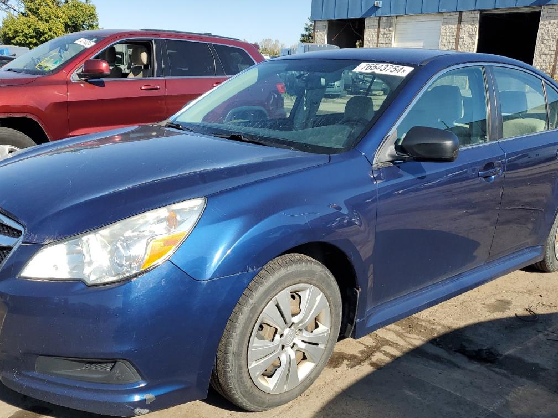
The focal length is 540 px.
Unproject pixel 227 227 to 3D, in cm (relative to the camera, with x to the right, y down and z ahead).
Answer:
(-21, 8, 219)

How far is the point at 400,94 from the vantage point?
302cm

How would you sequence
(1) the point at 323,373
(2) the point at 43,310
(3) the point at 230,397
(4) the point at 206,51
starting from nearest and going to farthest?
(2) the point at 43,310 < (3) the point at 230,397 < (1) the point at 323,373 < (4) the point at 206,51

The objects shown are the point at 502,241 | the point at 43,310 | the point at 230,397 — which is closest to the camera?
the point at 43,310

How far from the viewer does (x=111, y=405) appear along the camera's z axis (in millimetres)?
2083

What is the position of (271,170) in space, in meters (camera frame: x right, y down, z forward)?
(-0.04, -0.18, 2.54)

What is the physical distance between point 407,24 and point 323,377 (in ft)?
113

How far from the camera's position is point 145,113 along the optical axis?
21.7 ft

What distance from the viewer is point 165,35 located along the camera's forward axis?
273 inches

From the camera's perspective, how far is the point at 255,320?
7.57 ft

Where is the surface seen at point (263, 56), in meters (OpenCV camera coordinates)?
(-0.23, -2.24, 8.06)

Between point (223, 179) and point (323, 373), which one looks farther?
point (323, 373)

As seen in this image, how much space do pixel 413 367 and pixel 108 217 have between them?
188cm

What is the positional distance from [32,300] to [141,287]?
0.42 meters

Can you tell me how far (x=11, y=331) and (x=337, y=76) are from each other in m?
2.30

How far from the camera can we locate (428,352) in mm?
3196

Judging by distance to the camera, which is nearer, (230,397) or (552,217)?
(230,397)

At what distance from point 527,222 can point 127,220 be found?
2.88 meters

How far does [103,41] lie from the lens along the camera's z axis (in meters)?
6.43

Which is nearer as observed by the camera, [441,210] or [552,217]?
[441,210]

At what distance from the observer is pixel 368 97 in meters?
3.08

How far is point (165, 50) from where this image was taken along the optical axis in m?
6.90

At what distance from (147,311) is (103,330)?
0.18 meters
